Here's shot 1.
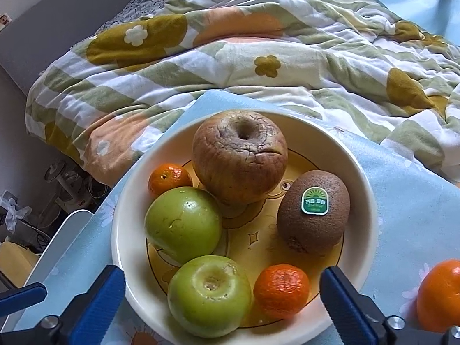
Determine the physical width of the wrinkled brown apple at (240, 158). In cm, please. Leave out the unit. 6.7
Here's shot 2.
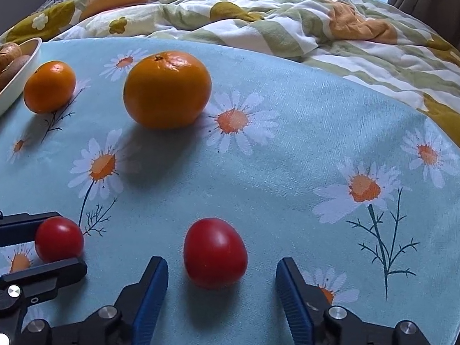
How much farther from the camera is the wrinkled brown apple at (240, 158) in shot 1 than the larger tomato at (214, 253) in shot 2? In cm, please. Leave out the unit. 4.8
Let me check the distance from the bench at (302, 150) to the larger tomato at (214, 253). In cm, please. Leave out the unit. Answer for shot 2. 9.0
